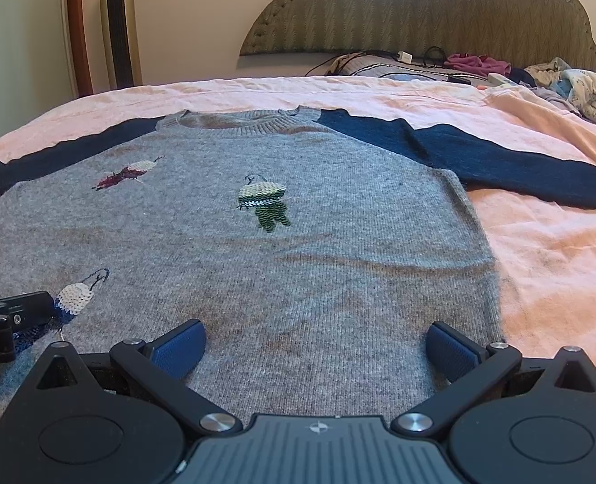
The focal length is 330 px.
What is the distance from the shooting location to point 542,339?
124 mm

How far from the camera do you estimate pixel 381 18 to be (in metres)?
1.076

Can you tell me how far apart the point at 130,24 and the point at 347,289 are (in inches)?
49.42

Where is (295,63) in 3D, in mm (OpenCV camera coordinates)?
(-15, -705, 1199)

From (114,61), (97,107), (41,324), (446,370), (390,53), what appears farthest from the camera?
(390,53)

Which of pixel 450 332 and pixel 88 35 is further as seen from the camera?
pixel 88 35

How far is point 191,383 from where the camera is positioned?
4.45 inches

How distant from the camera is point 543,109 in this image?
37.8 centimetres

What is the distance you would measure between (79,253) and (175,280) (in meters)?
0.079

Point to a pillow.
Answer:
[382, 66]

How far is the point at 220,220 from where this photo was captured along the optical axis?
0.201 metres

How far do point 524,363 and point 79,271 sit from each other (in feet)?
0.693

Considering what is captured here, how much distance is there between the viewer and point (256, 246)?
0.179 metres

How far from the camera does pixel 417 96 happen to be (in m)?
0.459

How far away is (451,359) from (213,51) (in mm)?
1363

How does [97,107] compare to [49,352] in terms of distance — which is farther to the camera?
[97,107]

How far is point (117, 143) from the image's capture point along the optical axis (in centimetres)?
32.8

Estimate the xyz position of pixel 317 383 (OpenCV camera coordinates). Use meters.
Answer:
(0.007, 0.051, 0.115)
